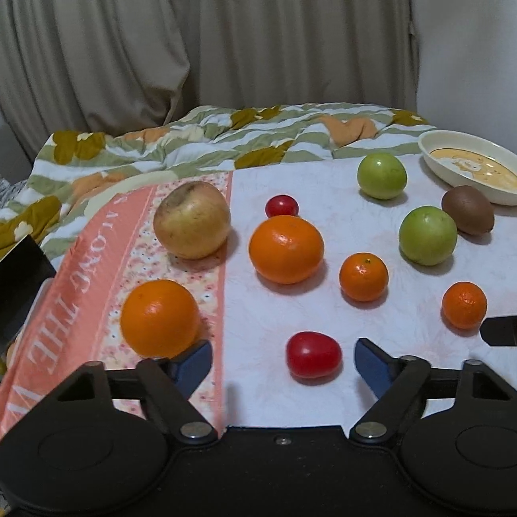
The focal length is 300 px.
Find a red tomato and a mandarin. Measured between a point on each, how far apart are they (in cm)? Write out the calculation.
Red tomato: pixel (313, 354), depth ≈ 17.4 cm
Mandarin: pixel (363, 276), depth ≈ 20.9 cm
Offset in the image plane ≈ 6.1 cm
Depth offset = 20.9 - 17.4 = 3.5 cm
Total distance = sqrt(offset in the image plane^2 + depth offset^2) = sqrt(6.1^2 + 3.5^2) = 7.0 cm
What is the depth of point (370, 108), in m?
1.130
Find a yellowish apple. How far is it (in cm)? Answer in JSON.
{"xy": [192, 220], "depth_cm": 23.2}
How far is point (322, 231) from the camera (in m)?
0.288
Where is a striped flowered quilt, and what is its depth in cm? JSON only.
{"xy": [213, 135], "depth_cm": 102.1}
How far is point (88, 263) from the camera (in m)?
0.281
